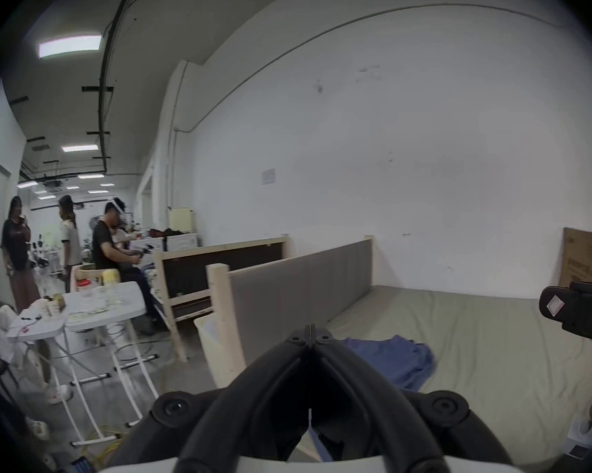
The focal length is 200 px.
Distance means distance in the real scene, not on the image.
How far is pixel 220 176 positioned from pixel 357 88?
2.26 meters

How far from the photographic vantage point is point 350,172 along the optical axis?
147.8 cm

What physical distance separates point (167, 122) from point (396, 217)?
4.88m

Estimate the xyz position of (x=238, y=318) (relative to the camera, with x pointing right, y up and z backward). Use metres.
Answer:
(-0.173, -0.242, -0.540)

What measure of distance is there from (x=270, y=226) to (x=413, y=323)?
1686 mm

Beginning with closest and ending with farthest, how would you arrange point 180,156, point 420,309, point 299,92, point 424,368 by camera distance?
point 424,368 → point 420,309 → point 299,92 → point 180,156

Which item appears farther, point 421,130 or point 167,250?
point 167,250

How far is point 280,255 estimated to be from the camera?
1.90 meters

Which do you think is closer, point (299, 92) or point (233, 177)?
point (299, 92)

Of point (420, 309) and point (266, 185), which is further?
point (266, 185)

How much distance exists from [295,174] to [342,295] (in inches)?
50.13

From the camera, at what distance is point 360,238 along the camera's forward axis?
1.47 m

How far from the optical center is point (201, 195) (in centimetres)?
331.1

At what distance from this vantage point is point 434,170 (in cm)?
105.9

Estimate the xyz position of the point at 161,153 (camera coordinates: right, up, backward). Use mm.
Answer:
(-2921, 1819, -3399)

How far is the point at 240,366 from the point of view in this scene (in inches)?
21.26

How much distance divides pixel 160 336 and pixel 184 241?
6.309 feet

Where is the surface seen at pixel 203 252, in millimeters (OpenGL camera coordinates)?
(-676, -108, -1340)

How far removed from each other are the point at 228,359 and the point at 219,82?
13.615 ft

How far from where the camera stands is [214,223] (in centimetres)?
301.6

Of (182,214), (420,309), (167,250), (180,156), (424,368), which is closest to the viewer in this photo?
(424,368)

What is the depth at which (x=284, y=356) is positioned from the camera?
77 mm

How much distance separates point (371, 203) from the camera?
138.8 cm
